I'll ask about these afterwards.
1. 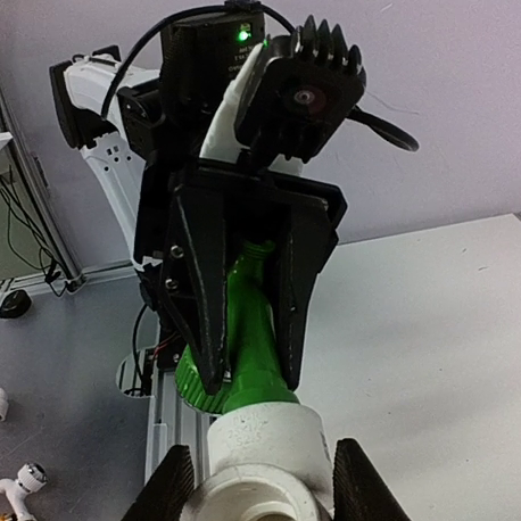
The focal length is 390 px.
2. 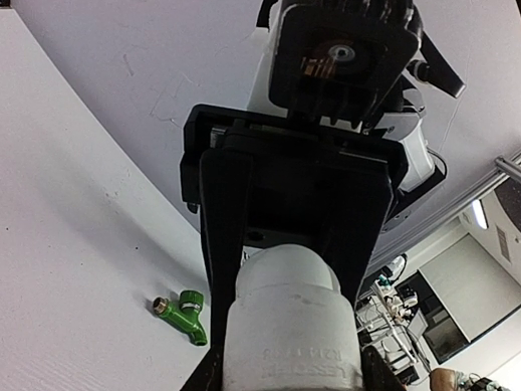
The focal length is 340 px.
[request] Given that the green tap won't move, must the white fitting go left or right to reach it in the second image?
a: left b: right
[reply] a
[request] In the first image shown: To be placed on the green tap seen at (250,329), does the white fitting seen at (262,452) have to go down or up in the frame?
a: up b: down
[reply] a
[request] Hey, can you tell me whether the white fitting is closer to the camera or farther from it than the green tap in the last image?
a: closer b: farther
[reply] a
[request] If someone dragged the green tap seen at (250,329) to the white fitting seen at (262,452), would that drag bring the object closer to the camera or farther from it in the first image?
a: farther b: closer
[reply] b
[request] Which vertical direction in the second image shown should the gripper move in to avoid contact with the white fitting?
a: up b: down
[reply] b
